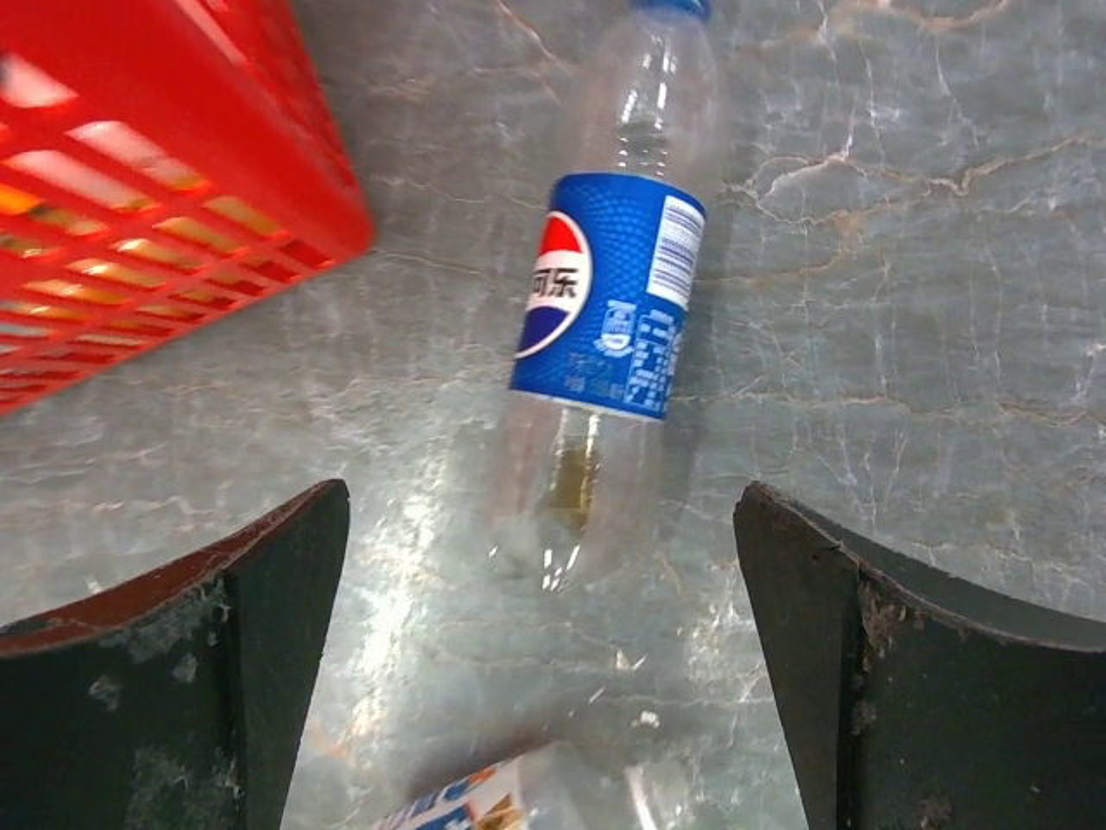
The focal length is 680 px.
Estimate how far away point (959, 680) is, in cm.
7.0
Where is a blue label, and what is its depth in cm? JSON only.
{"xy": [619, 241], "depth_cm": 21.8}
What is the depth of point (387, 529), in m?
0.288
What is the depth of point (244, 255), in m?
0.228
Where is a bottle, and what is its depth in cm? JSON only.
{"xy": [574, 491], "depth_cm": 23.2}
